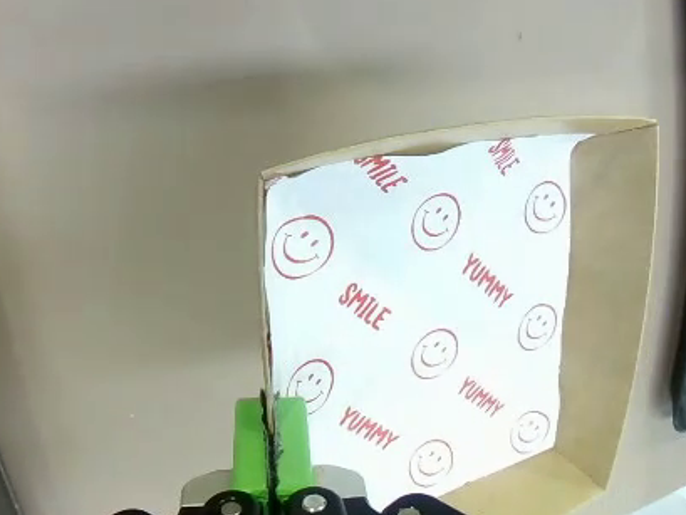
Judging from the image, how far is pixel column 614, row 98 from pixel column 215, row 452 in millimetres? Roughly is fine. Digits only. -> 340
In this picture, how far from the camera is pixel column 302, row 67 in millimetres? Roughly is fine. Digits only. -> 303
Find the depth of pixel column 649, row 51. Report lengths in millimetres. Roughly is fine. Digits only. -> 363
How far is pixel column 614, row 98 from me, looking through this camera in millimetres? Roughly is fine. Digits only. -> 363
Please tell me the depth of pixel column 192, row 279 as seen from the camera. Report lengths in millimetres. Roughly is fine. Digits only. -> 318
Estimate how far from the lens pixel column 482, row 57 is. Report lengths in millimetres. Roughly is fine. Digits only. -> 330
